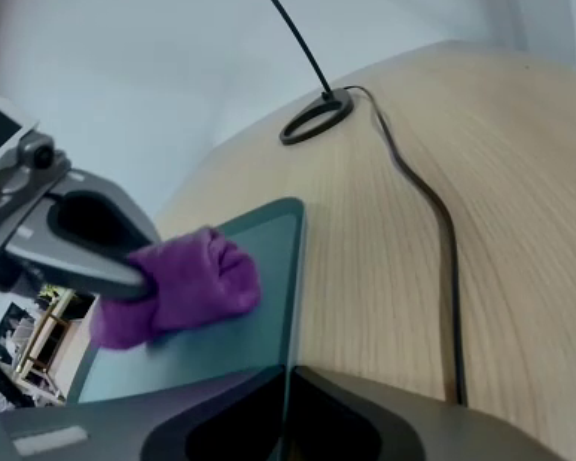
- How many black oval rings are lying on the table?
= Just one
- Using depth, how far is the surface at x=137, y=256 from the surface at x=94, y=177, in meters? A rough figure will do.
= 0.09
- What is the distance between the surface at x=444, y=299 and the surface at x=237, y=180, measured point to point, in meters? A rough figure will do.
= 0.37
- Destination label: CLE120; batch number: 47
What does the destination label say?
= CLE120
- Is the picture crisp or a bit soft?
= A bit soft and blurry
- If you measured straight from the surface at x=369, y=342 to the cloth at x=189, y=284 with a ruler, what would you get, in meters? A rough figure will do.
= 0.11
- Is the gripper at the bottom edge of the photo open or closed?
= The gripper at the bottom edge looks closed, with its two dark fingertips almost touching.
